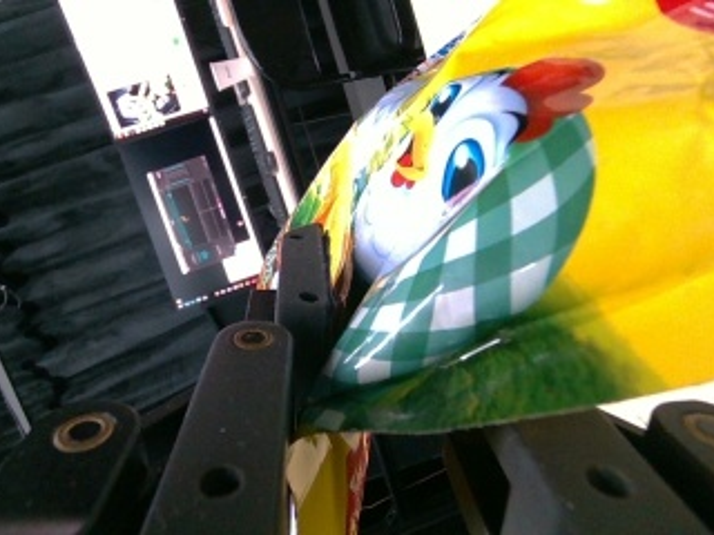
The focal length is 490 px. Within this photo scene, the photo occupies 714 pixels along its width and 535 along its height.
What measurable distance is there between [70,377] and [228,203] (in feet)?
3.697

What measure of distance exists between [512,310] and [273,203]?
1635 millimetres

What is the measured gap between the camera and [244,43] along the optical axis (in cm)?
96.5

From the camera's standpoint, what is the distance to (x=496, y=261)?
6.2cm

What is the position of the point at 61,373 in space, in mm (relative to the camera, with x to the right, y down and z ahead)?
(-1285, 461, 1996)

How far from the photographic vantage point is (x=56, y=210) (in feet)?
6.230

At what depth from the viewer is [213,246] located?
165.6 centimetres

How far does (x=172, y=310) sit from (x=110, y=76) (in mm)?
958

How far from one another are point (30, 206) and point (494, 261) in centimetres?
228.9

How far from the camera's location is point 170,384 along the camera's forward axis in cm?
207.4

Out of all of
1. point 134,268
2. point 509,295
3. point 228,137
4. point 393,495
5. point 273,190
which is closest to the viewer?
point 509,295

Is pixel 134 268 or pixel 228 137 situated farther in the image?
pixel 134 268

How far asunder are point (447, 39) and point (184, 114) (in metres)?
1.290

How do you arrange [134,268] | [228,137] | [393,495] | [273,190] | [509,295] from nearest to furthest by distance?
[509,295], [393,495], [273,190], [228,137], [134,268]

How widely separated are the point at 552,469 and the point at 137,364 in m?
2.247

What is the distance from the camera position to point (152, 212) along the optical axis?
1632 mm

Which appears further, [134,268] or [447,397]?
[134,268]

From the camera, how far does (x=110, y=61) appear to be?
4.955ft

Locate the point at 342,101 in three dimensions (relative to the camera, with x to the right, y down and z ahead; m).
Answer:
(-0.059, -0.633, 1.846)

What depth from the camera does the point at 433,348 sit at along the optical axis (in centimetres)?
6.7

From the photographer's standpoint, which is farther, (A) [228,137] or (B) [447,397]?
(A) [228,137]

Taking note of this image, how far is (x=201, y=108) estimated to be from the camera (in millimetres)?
1578

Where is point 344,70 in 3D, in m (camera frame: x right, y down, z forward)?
(-0.037, -0.548, 1.343)
